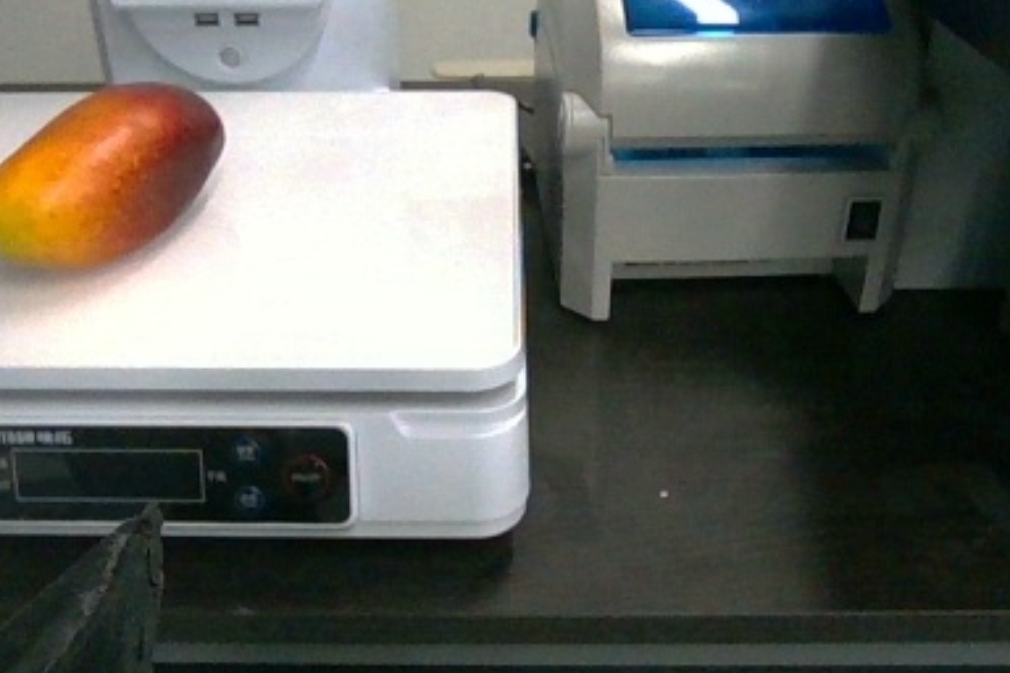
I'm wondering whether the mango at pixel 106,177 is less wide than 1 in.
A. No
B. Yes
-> A
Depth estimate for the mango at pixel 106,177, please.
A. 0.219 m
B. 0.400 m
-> B
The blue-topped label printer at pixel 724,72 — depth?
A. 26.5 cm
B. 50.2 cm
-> B
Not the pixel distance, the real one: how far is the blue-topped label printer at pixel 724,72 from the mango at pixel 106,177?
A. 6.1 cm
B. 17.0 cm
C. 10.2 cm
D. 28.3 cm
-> D
